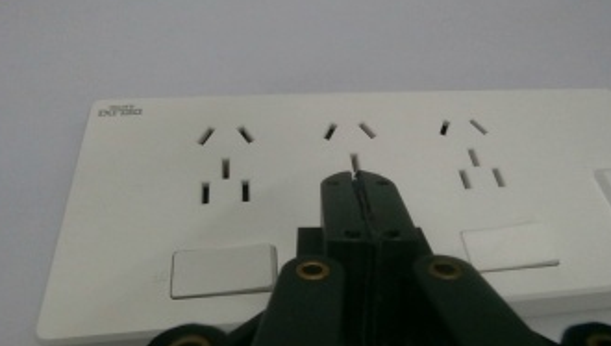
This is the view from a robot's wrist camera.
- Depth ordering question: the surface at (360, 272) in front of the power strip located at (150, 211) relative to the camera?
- Yes
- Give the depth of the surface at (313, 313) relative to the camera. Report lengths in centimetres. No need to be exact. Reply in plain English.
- The camera sees the surface at (313, 313) at a depth of 6 centimetres.
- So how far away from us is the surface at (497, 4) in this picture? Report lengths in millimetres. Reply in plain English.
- In this image, the depth of the surface at (497, 4) is roughly 245 millimetres.
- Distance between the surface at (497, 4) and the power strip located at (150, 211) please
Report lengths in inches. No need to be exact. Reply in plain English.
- As the crow flies, the surface at (497, 4) to the power strip located at (150, 211) is 9 inches.
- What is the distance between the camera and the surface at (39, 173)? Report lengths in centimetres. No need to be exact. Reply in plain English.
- In this image, the depth of the surface at (39, 173) is roughly 16 centimetres.
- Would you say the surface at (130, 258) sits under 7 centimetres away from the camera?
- No
